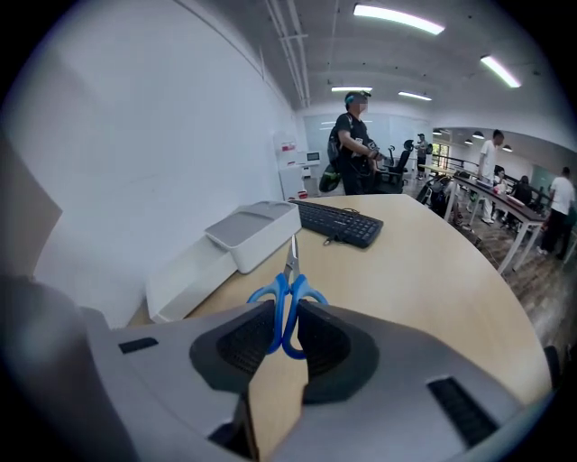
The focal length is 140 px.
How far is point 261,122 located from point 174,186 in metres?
1.257

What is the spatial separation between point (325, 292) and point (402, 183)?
8.624 feet

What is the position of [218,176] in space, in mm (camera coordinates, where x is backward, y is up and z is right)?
(-636, 294, -360)

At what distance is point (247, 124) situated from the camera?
900 millimetres

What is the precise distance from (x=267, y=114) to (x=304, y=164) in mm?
1413

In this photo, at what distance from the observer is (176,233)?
0.407 meters

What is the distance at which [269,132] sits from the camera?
4.490 feet

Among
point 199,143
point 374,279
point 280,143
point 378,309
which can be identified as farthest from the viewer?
point 280,143

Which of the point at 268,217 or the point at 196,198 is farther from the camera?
the point at 196,198

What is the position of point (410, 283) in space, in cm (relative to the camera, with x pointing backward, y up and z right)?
(-20.5, -10.0, 24.1)

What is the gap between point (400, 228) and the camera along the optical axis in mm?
355

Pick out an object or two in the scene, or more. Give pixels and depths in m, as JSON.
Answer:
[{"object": "black keyboard", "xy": [339, 222], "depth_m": 0.402}, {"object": "white box", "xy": [179, 276], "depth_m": 0.307}, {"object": "shallow white lid-like tray", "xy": [256, 229], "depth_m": 0.320}]

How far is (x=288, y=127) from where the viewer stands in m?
2.558

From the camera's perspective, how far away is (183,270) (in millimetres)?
327

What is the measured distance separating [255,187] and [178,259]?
2.745ft

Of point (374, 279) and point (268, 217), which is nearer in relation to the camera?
point (374, 279)

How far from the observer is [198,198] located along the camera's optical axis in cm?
51.3

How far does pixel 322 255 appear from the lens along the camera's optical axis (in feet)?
1.066
